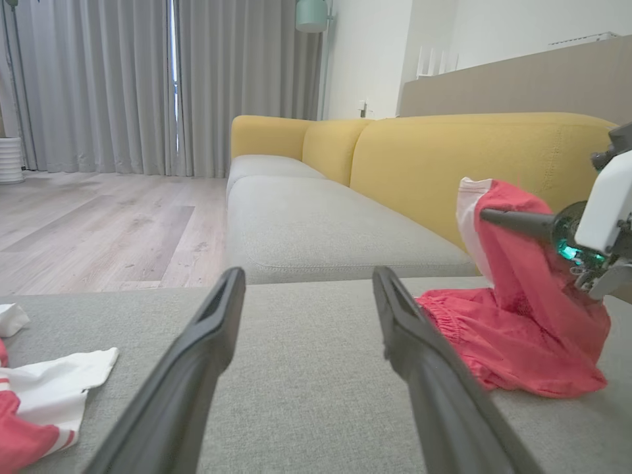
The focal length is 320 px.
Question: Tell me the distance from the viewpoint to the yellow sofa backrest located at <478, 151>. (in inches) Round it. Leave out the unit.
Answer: 33

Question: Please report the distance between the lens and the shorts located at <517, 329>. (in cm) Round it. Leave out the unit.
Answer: 30

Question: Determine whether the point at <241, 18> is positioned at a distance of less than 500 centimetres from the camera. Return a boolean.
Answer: true

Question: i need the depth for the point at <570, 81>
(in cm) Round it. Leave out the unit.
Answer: 92

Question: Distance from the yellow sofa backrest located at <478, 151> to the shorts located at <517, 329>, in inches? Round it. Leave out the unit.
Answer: 26

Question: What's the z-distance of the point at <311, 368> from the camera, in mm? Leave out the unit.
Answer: 281

